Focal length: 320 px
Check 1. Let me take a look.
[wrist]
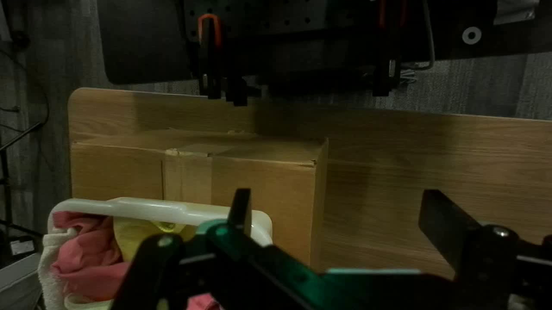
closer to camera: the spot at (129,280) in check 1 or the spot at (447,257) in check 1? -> The spot at (129,280) in check 1
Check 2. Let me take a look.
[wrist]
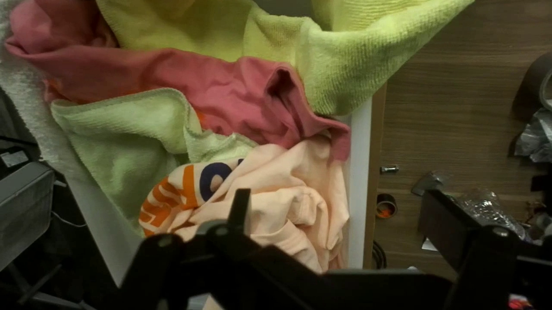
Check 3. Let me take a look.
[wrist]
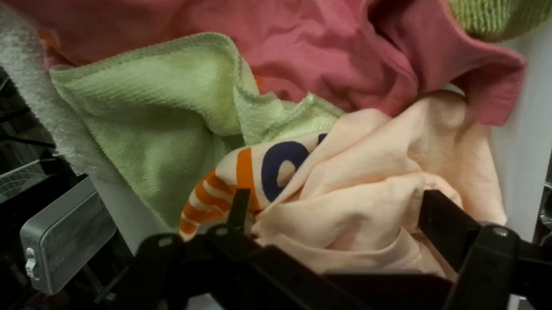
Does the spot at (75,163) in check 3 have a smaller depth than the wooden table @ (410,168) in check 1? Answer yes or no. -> Yes
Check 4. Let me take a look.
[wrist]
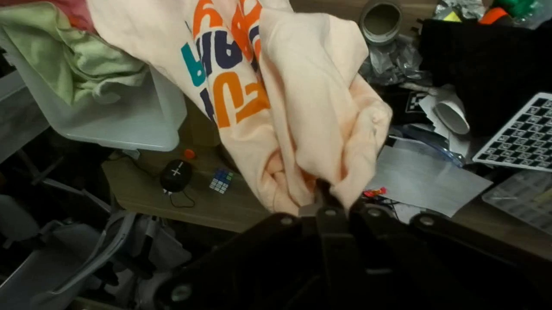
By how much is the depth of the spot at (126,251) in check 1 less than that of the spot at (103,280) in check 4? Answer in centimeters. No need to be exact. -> 174 cm
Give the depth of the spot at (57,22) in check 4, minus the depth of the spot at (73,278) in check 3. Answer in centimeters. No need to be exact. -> -184 cm
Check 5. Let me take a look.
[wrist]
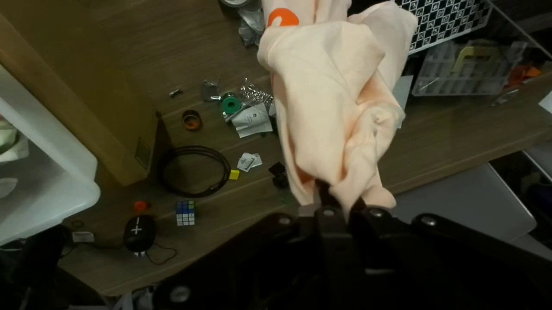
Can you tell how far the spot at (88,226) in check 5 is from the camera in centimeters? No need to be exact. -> About 104 cm
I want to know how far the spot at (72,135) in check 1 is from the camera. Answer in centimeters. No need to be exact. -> About 78 cm
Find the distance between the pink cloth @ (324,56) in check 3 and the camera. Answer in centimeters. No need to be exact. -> About 17 cm
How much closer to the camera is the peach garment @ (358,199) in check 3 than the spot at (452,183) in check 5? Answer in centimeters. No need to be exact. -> 118 cm
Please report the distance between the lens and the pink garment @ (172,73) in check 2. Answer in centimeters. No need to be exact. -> About 27 cm
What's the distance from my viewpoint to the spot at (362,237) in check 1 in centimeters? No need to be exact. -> About 65 cm
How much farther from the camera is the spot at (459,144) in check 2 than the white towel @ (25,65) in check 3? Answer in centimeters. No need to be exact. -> 42 cm
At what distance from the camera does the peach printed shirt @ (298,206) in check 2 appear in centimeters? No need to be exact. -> About 25 cm
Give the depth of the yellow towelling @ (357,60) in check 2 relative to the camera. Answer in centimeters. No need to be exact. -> About 18 cm
